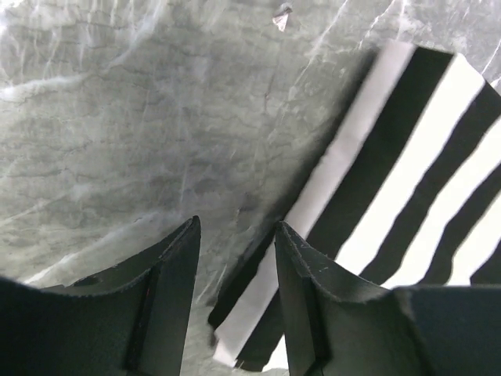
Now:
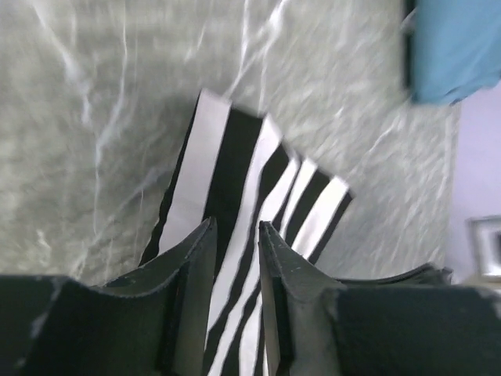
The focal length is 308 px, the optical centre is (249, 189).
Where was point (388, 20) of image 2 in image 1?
out of view
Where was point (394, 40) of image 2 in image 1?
out of view
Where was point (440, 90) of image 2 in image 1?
out of view
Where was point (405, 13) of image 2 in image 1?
out of view
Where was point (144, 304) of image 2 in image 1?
on the gripper
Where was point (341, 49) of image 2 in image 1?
out of view
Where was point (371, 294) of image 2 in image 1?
on the gripper
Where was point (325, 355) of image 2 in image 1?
on the gripper
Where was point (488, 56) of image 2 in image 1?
out of view
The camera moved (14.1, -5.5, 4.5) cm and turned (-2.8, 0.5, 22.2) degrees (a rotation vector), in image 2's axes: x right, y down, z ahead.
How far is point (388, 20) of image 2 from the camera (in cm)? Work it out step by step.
In image 1: out of view, so can't triangulate
Depth by eye ~ 30.3 cm
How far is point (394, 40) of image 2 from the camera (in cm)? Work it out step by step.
In image 1: out of view, so can't triangulate
Depth by eye ~ 31.6 cm
